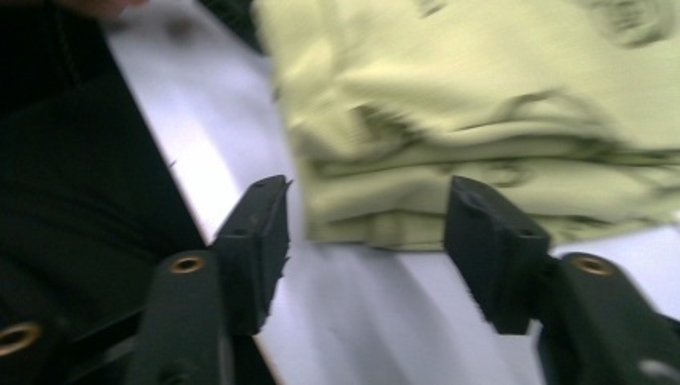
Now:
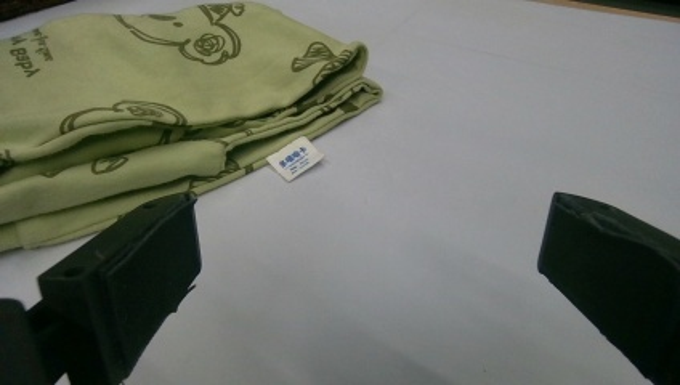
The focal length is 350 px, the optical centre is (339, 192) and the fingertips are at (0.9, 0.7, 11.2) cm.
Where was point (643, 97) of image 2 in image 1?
out of view
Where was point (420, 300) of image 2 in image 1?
out of view
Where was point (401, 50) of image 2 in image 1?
out of view
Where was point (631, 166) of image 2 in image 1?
out of view
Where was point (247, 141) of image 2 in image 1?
[671, 186]
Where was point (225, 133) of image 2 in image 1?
[636, 166]
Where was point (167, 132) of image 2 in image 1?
[583, 146]
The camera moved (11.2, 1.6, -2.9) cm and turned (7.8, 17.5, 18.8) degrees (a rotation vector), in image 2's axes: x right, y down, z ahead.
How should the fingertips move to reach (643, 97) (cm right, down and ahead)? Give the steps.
Match in image 1: out of view, so can't triangulate
Estimated depth ≈ 24.2 cm
Right of the camera ≈ 21.3 cm
Down from the camera ≈ -6.7 cm
Offset = (right, down, depth) - fingertips = (21.3, -6.7, 24.2) - (0.9, 0.7, 11.2) = (20.4, -7.4, 13.0) cm
Between the fingers? no
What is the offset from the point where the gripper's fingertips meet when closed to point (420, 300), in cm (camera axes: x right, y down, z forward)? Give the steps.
Match in image 1: out of view, so can't triangulate
Estimated depth ≈ 13.8 cm
Right of the camera = (x - centre x) * depth / focal length = (420 - 339) * 13.8 / 350 = 3.2 cm
Down from the camera = (y - centre y) * depth / focal length = (300 - 192) * 13.8 / 350 = 4.3 cm
Offset = (right, down, depth) - fingertips = (3.2, 4.3, 13.8) - (0.9, 0.7, 11.2) = (2.3, 3.6, 2.6) cm
Between the fingers? no
